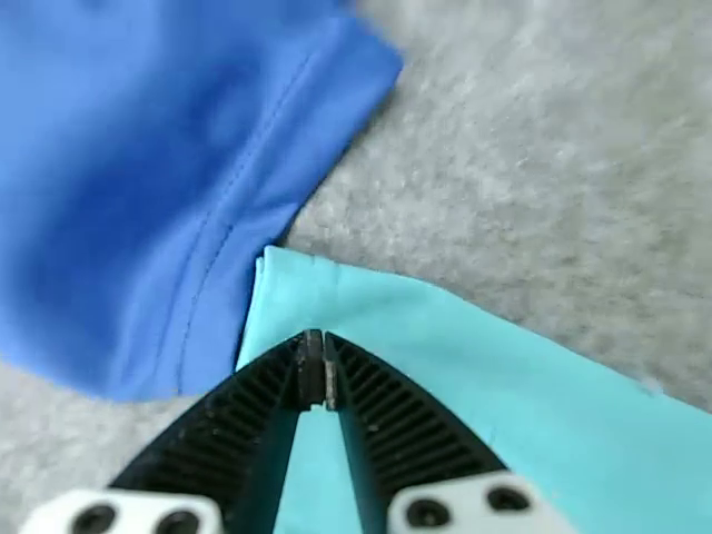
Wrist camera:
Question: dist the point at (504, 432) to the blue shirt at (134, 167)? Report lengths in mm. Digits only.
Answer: 119

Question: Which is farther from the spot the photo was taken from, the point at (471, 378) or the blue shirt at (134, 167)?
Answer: point at (471, 378)

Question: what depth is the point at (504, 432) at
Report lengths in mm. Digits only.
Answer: 144

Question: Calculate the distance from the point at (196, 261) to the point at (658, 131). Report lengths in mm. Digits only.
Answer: 127

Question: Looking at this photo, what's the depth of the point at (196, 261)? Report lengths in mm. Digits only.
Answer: 125

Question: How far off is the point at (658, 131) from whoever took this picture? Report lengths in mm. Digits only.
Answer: 137

